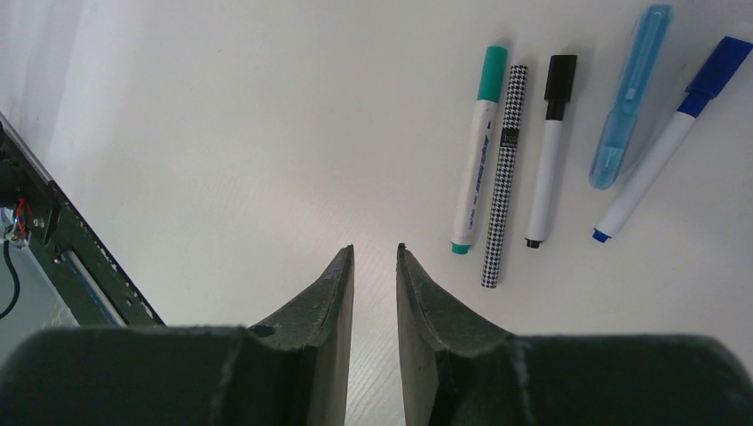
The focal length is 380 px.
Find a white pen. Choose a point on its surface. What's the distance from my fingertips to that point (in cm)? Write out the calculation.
Where the fingertips would meet: at (375, 256), depth ≈ 14.9 cm
White pen: at (560, 77), depth ≈ 19.9 cm
Forward = object depth - fingertip depth = 19.9 - 14.9 = 5.0 cm
Right of the fingertips ≈ 9.6 cm
Down from the fingertips ≈ -8.8 cm
Distance = √(forward² + right² + down²) = √(5.0² + 9.6² + (-8.8)²) = 13.9 cm
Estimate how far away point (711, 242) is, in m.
0.182
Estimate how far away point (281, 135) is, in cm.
30.6
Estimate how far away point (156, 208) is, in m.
0.394
